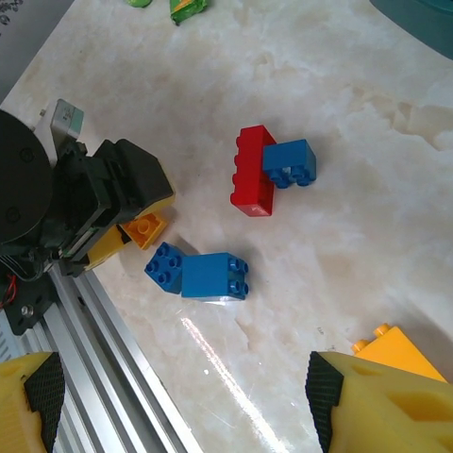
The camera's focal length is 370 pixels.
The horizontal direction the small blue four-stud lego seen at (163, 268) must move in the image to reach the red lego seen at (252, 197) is right.
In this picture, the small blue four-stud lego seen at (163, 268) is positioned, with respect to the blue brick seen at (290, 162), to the left.
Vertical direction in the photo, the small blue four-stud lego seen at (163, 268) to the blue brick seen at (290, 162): up.
